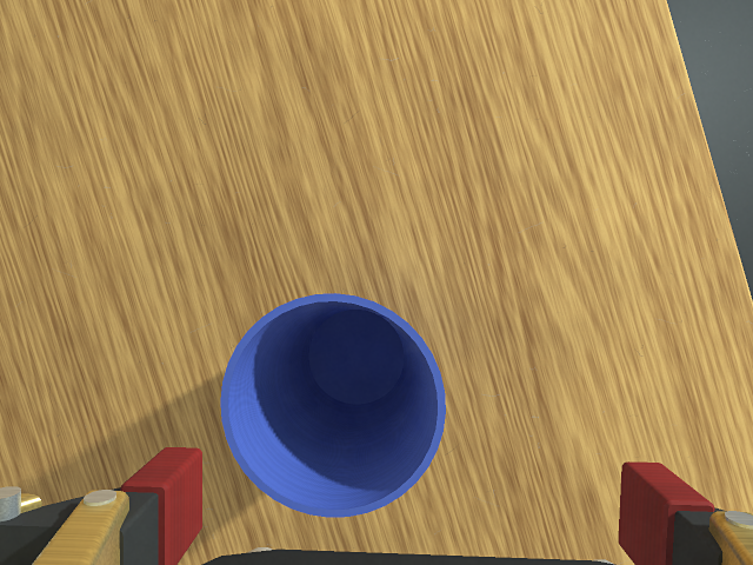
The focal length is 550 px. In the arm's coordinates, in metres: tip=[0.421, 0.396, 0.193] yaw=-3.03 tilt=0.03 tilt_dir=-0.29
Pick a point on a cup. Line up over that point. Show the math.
Cup: pixel (333, 405)
Spot straight below the gripper: (406, 348)
Offset right in the picture ≈ -0.040 m
Offset up in the picture ≈ -0.035 m
Picture right, in the arm's axes = (cos(yaw), sin(yaw)) = (cos(-3.03), sin(-3.03)) = (-0.994, -0.111)
Picture up, in the arm's axes = (-sin(yaw), cos(yaw)) = (0.111, -0.994)
Move = offset right · picture right + offset up · picture up = -0.040 · (-0.994, -0.111) + (-0.035) · (0.111, -0.994) = (0.036, 0.039) m
New position = tip + move = (0.421, 0.396) + (0.036, 0.039) = (0.457, 0.435) m
Distance to move = √(0.036² + 0.039²) = 0.053 m
Lined up before moving (within 0.02 m)? 0.053 ≥ 0.02, so no
